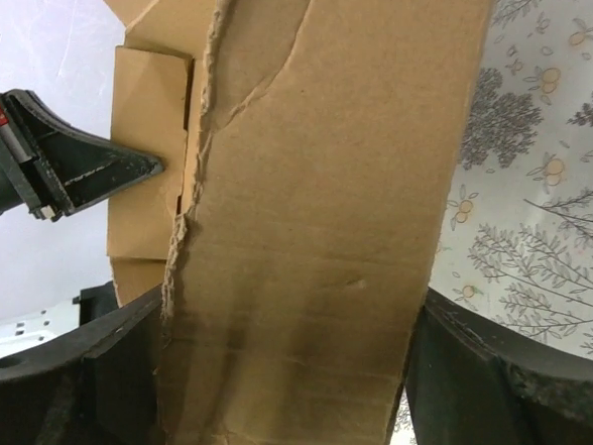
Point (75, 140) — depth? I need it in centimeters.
34.0 cm
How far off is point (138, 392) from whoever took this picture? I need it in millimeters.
92 mm
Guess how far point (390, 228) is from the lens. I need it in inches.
3.8 in
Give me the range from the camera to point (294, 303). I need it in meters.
0.100 m
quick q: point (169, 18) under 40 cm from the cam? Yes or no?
yes
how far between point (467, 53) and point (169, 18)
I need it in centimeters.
26.0 cm
